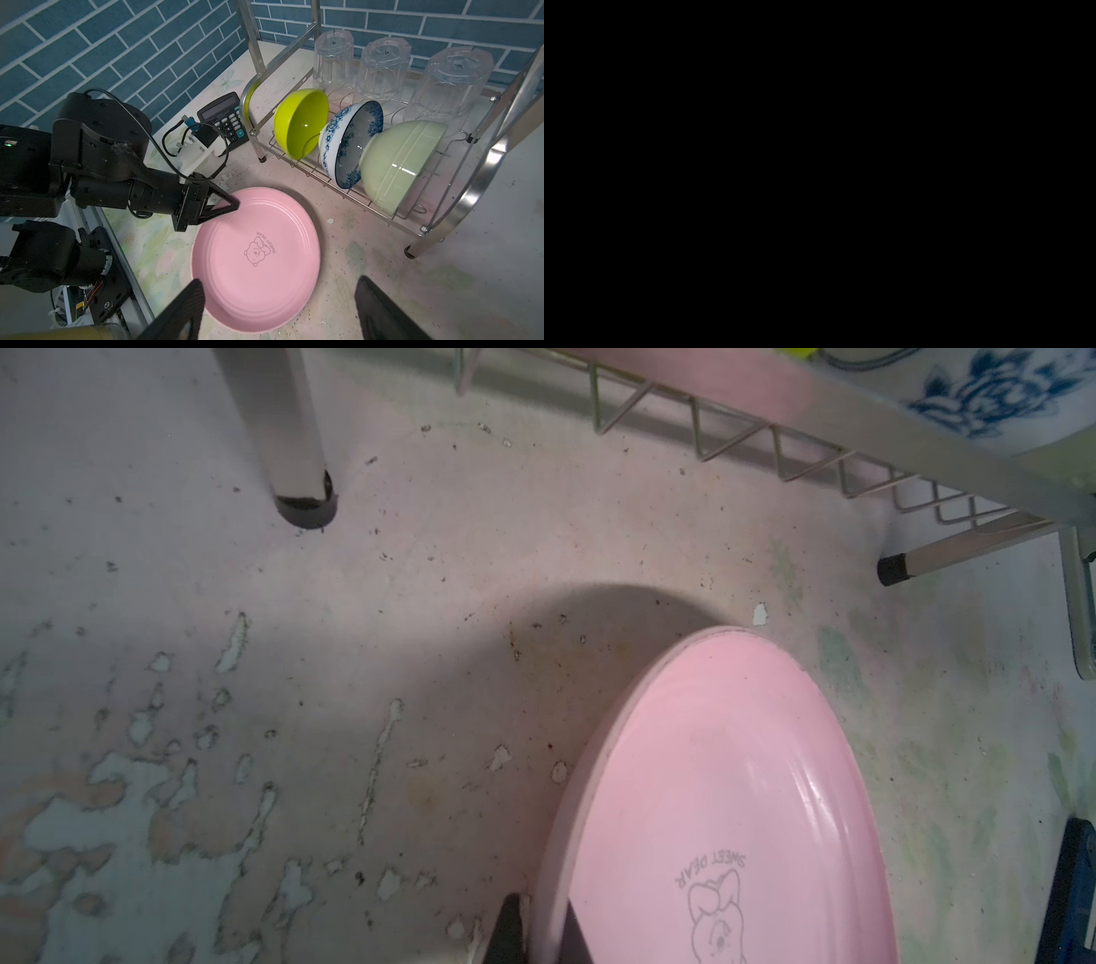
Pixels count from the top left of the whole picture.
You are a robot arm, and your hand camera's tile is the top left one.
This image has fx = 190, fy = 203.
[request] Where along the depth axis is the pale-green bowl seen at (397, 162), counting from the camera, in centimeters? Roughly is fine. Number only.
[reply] 21
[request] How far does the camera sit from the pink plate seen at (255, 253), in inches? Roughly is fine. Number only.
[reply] 13
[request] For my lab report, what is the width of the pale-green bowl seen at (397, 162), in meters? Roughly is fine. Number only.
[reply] 0.07
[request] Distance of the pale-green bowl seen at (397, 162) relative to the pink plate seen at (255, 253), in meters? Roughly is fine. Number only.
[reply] 0.24
